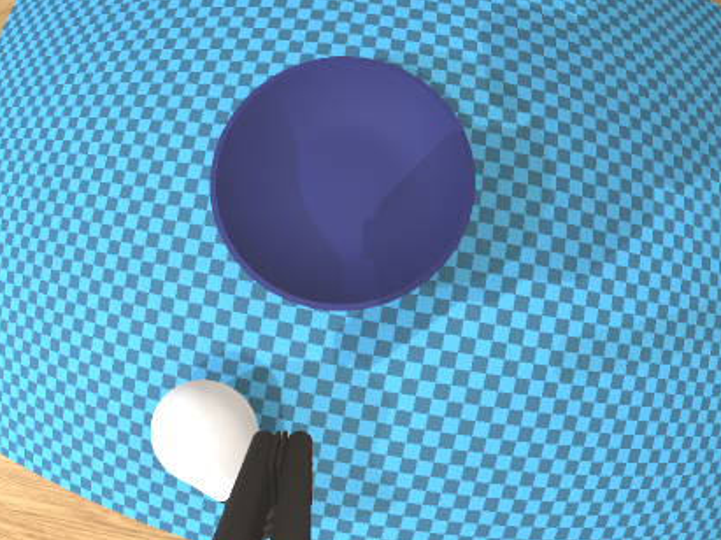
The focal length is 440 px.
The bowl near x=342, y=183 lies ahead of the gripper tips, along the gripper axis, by 7.6 centimetres.
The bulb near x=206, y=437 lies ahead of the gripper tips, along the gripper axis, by 3.0 centimetres.
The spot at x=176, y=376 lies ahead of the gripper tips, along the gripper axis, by 8.4 centimetres.
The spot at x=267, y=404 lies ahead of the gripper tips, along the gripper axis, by 7.7 centimetres.
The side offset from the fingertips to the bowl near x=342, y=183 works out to 2.4 centimetres to the right.
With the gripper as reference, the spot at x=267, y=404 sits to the left.
